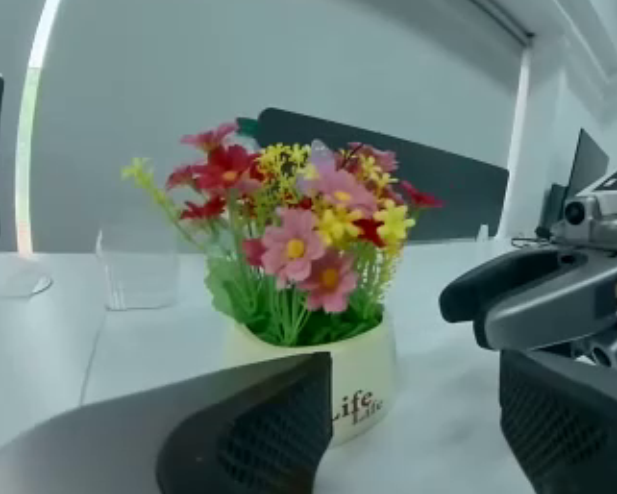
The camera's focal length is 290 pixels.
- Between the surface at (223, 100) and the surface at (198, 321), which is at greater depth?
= surface at (223, 100)
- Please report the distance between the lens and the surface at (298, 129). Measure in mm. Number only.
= 498
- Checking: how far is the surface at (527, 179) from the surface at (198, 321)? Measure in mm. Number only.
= 1364
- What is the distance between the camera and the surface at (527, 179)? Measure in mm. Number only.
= 1038
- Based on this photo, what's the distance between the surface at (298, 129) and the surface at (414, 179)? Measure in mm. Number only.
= 297
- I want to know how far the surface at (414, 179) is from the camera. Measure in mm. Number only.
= 629
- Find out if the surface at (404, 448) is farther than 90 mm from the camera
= Yes
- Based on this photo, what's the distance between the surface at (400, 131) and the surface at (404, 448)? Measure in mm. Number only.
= 906
